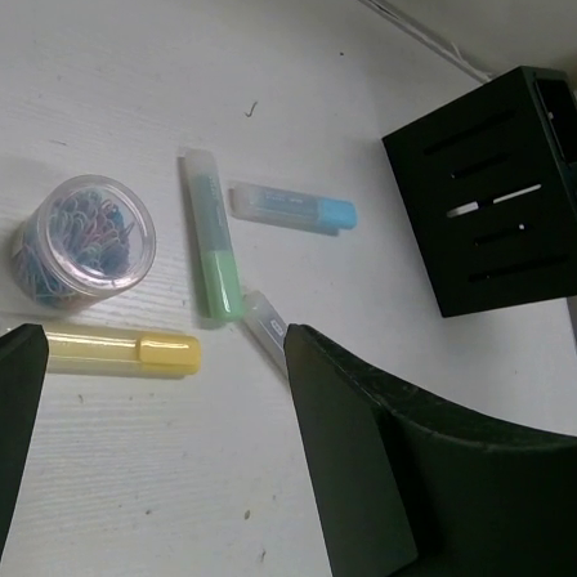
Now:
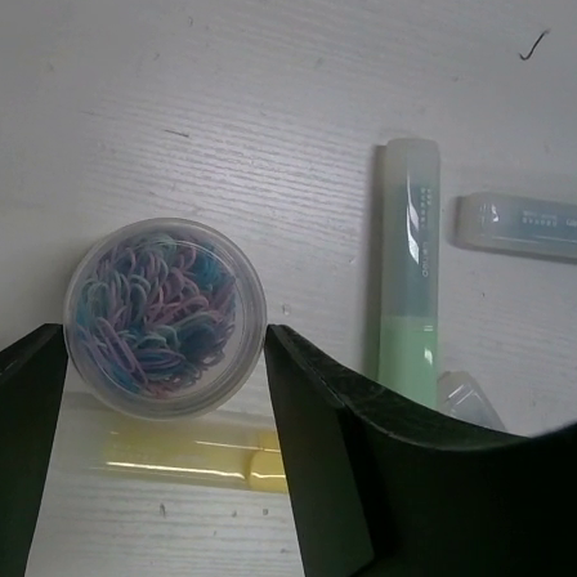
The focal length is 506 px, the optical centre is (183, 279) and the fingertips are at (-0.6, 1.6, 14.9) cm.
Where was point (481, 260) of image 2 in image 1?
[250, 226]
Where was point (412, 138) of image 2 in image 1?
[199, 149]
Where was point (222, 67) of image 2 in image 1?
[81, 106]
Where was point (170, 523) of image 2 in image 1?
[87, 408]
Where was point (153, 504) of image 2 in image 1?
[73, 394]
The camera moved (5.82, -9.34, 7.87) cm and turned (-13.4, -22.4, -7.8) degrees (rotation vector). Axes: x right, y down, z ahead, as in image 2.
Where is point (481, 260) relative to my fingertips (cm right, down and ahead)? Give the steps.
Same point in image 1: (250, 226)
Lens distortion: small
With the camera's turn undone = (250, 226) rotated by (13.4, 22.4, 7.8) degrees = (504, 109)
Shift in y = 109 - 260 = -151 px
Pixels from centre = 109 - 279 = -170 px
Depth = (focal length × move down - pixels from centre × move ahead) / shift = (506 × (-9.34) - (-170) × 7.87) / (-151) = (-4726.04 - (-1337.9)) / (-151) = -3388.14 / (-151) = 22.4 cm
Right of the camera ≈ 13.3 cm
Down from the camera ≈ -0.8 cm
Offset = (right, down, depth) - fingertips = (13.3, -0.8, 22.4) - (-0.6, 1.6, 14.9) = (13.9, -2.4, 7.5) cm
Between the fingers? no
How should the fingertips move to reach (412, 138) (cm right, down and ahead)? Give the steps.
Same point in image 1: (199, 149)
Lens distortion: small
With the camera's turn undone = (199, 149) rotated by (13.4, 22.4, 7.8) degrees = (456, 7)
Shift in y = 7 - 138 = -131 px
Pixels from centre = 7 - 279 = -272 px
Depth = (focal length × move down - pixels from centre × move ahead) / shift = (506 × (-9.34) - (-272) × 7.87) / (-131) = (-4726.04 - (-2140.64)) / (-131) = -2585.4 / (-131) = 19.7 cm
Right of the camera = (x - centre x) × depth / focal length = (412 - 183) × 19.7 / 506 = 8.9 cm
Down from the camera = (y - centre y) × depth / focal length = (138 - 279) × 19.7 / 506 = -5.5 cm
Offset = (right, down, depth) - fingertips = (8.9, -5.5, 19.7) - (-0.6, 1.6, 14.9) = (9.5, -7.1, 4.8) cm
Between the fingers? no
